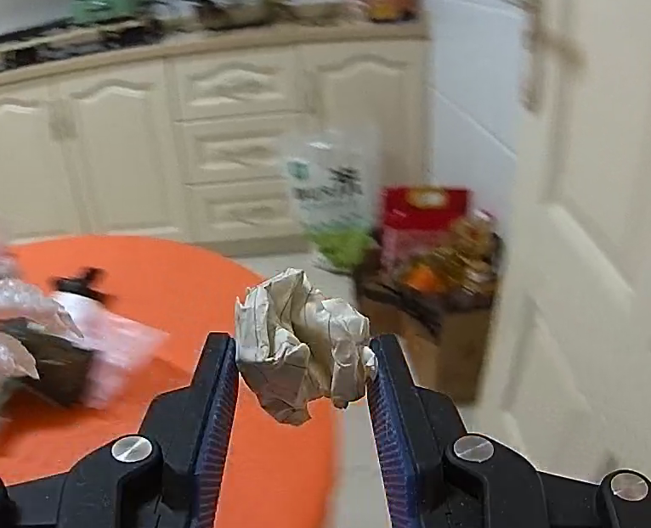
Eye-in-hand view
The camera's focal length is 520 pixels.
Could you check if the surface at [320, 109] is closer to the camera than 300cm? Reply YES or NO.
YES
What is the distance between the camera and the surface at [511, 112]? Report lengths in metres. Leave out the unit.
1.040
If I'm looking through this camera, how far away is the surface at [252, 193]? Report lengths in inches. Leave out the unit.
68.8
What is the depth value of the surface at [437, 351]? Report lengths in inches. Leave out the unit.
45.8
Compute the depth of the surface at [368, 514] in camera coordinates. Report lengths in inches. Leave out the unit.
40.1
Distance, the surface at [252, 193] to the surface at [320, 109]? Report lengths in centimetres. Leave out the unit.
36.6
